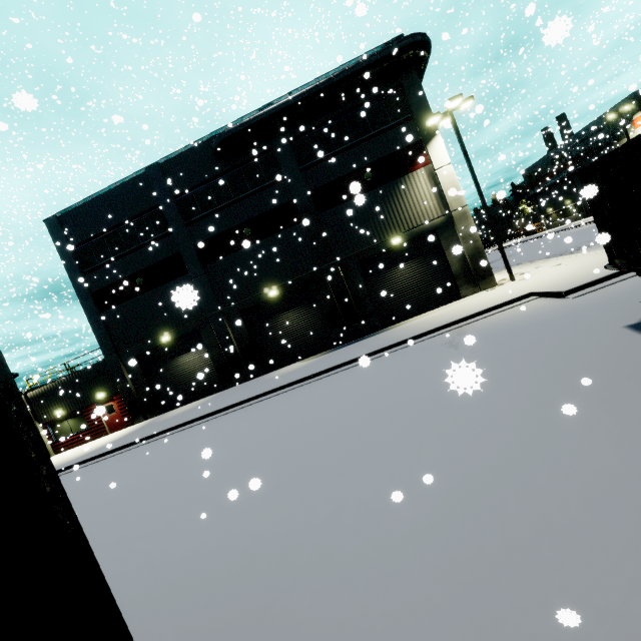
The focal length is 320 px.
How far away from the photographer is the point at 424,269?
1930 cm

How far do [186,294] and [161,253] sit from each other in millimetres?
21615

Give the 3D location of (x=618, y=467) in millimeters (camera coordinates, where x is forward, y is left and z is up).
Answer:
(3729, -3466, -1707)

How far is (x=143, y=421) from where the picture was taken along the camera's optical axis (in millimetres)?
21844

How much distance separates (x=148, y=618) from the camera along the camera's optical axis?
4336mm

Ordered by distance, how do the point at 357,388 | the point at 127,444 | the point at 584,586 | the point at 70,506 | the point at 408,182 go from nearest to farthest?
the point at 70,506 → the point at 584,586 → the point at 357,388 → the point at 127,444 → the point at 408,182

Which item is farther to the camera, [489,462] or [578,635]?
[489,462]

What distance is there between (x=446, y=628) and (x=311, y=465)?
13.6 feet

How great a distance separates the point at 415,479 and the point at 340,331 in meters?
15.1

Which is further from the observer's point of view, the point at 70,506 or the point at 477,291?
the point at 477,291

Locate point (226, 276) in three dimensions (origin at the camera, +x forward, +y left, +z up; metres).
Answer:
(20.42, 5.97, 2.78)

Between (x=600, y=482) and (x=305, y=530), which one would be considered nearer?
(x=600, y=482)

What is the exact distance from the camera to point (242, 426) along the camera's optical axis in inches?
466

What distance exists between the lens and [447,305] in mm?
18359

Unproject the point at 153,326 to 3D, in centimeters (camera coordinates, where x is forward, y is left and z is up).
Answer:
(2133, 1110, -37)

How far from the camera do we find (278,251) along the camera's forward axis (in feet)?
65.2

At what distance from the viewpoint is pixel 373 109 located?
61.0ft

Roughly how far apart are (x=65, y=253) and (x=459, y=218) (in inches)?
988

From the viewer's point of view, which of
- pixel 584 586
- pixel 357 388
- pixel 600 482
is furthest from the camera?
pixel 357 388

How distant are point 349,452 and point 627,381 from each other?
496cm

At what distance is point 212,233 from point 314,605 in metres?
20.0

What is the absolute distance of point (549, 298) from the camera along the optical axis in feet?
39.8

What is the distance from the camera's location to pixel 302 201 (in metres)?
19.2
